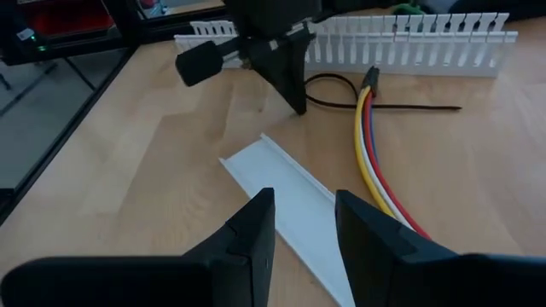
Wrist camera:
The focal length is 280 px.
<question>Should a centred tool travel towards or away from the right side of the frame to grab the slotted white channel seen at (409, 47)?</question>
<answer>towards</answer>
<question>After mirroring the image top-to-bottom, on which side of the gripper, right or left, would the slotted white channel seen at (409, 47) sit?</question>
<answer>right</answer>
